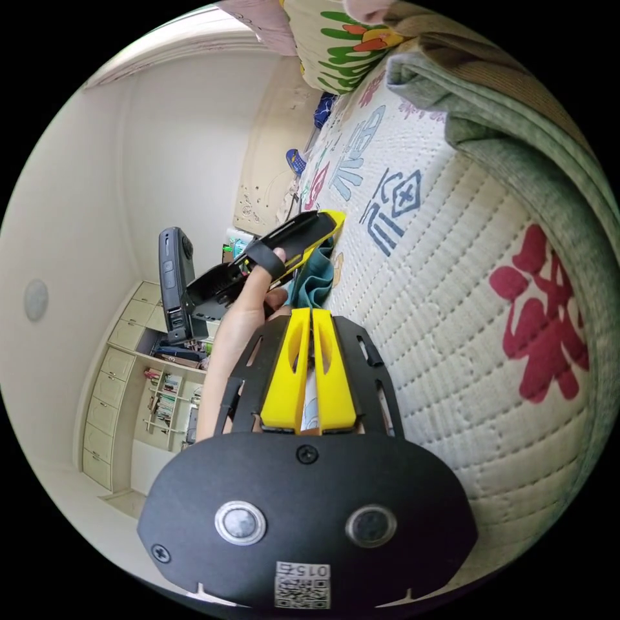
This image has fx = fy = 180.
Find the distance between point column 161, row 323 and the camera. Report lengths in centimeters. about 354.7 cm
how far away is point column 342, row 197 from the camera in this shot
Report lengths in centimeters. about 32.5 cm
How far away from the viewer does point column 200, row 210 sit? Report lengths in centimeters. about 288.0 cm
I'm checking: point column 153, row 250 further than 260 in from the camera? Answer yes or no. no
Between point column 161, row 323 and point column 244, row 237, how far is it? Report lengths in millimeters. about 2862 mm
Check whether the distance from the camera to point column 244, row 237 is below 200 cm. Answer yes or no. no
